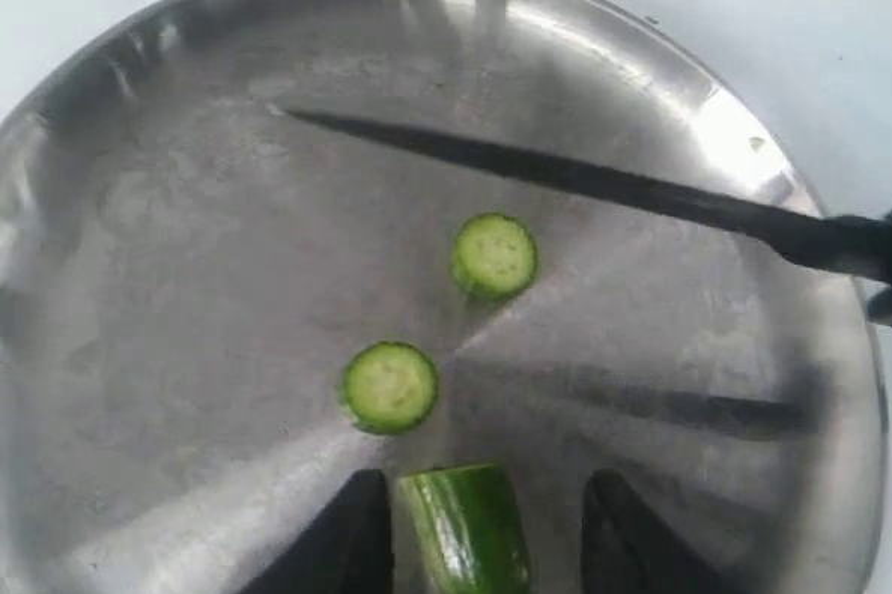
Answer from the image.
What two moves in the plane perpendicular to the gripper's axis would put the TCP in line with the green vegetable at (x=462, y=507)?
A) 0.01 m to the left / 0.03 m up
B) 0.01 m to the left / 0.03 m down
B)
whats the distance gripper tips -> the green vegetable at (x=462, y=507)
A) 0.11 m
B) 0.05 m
B)
